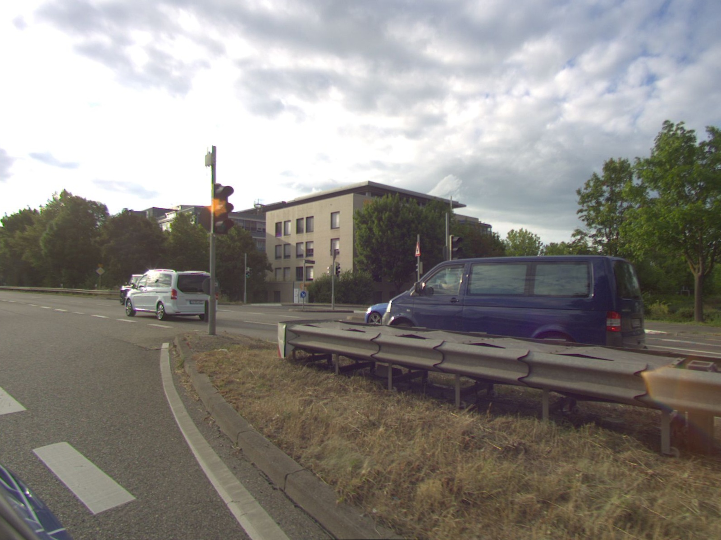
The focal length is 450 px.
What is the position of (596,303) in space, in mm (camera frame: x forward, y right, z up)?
(6351, 3396, -475)

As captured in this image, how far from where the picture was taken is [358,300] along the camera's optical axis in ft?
155

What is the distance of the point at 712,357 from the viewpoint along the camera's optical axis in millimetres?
4059

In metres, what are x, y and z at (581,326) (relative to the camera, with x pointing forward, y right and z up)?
(6.42, 3.21, -0.79)

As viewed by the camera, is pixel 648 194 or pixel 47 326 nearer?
pixel 47 326

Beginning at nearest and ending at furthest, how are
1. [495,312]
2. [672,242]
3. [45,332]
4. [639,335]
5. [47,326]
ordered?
[639,335]
[495,312]
[45,332]
[47,326]
[672,242]

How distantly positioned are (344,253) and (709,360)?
5416 cm

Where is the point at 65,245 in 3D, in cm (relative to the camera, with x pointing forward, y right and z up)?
(5680, -3633, 295)

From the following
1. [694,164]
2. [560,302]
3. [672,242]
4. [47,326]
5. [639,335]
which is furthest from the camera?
[672,242]

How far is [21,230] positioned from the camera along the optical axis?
77093 mm

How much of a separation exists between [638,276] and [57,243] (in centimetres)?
6680

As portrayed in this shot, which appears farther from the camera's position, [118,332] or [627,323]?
[118,332]

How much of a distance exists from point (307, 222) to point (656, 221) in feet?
158

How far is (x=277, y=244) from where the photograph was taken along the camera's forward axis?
69250 mm

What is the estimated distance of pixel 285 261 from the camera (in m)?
67.7

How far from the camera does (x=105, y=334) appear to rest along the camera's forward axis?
40.9ft

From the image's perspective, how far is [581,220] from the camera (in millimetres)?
39892

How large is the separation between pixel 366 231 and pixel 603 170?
24077 millimetres

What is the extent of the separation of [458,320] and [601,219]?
3702 centimetres

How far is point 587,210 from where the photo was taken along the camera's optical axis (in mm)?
38357

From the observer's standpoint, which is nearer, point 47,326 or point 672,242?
point 47,326

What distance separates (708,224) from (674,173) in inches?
108

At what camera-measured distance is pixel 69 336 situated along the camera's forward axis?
11.8 metres
